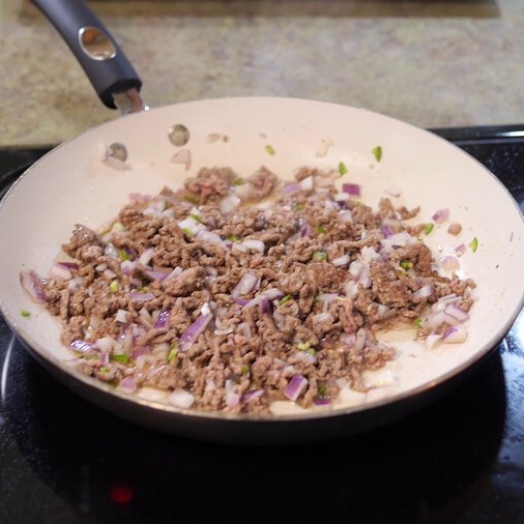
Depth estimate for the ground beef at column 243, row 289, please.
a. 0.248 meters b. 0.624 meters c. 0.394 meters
b.
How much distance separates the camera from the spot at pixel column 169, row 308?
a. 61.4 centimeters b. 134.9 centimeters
a.
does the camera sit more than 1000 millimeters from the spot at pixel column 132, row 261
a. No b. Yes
a.
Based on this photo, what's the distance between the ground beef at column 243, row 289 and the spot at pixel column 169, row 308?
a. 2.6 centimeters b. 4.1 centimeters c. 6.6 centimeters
b.
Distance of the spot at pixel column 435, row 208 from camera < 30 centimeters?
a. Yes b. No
b.
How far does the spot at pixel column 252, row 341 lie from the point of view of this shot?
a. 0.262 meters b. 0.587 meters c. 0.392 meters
b.
